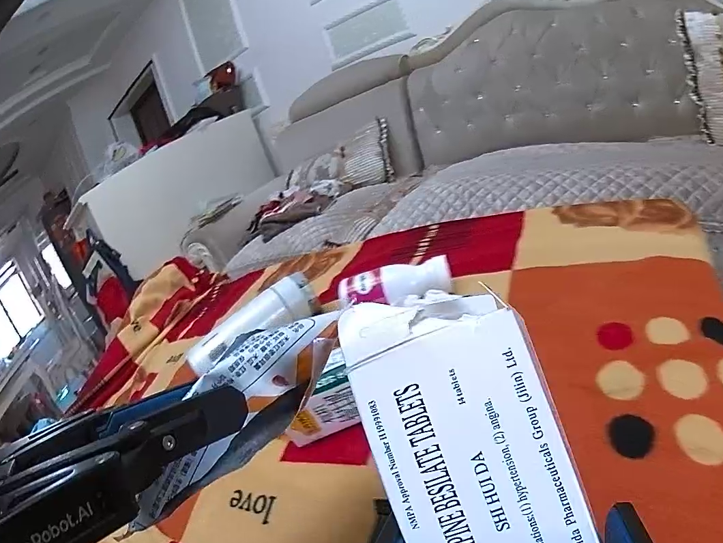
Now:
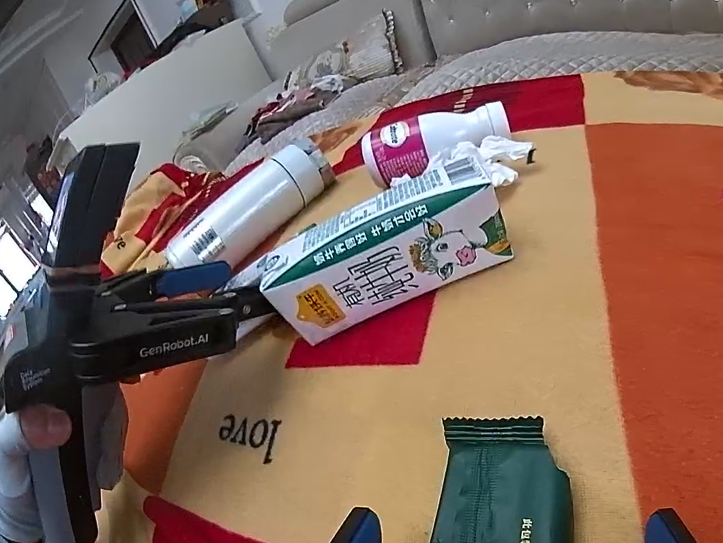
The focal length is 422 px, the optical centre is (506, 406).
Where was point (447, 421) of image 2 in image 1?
[377, 501]
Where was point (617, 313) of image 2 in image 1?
hidden
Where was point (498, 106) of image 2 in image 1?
[442, 259]
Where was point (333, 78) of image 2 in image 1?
[330, 183]
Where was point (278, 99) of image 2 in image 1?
[280, 198]
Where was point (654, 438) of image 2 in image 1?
hidden
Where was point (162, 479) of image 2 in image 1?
[183, 531]
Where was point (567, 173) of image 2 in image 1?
hidden
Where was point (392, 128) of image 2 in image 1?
[362, 276]
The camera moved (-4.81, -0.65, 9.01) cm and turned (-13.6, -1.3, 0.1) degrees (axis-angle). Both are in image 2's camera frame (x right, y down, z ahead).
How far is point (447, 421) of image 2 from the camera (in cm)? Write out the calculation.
Match in image 1: (377, 501)
Lens distortion: too large to triangulate
Depth by eye ≈ 14.5 cm
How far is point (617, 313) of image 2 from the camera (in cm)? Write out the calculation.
Match in image 1: hidden, so can't triangulate
Depth by eye ≈ 16.8 cm
